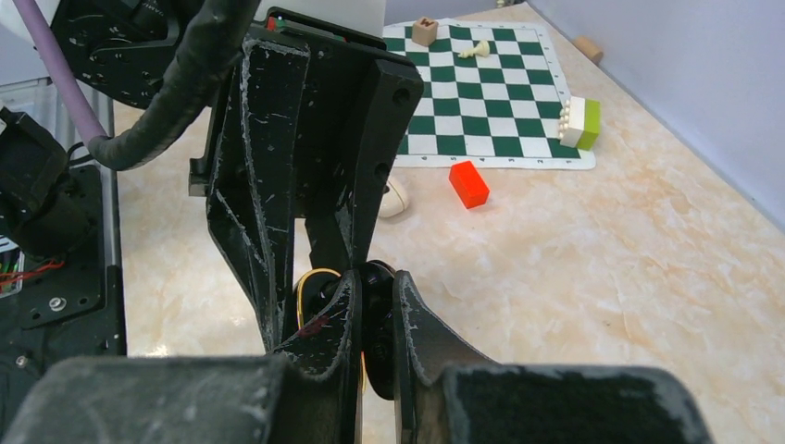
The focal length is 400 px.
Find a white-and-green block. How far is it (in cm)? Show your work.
Location: (581, 123)
Edges: (576, 148), (583, 98)
Size in the image = √((583 - 576)² + (148 - 98)²) = 50 px
Physical size ≈ 6.8 cm
Distance from the camera = focal length × physical size / size in the image = 400 × 6.8 / 50 = 54.4 cm
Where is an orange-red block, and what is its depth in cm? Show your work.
Location: (469, 183)
Edges: (456, 163), (481, 204)
Size in the image = √((481 - 456)² + (204 - 163)²) = 48 px
Physical size ≈ 5.7 cm
Distance from the camera = focal length × physical size / size in the image = 400 × 5.7 / 48 = 47.5 cm
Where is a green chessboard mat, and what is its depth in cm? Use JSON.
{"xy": [481, 102], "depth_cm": 57.2}
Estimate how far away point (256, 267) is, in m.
0.165
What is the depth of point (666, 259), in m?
0.438
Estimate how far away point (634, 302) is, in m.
0.410
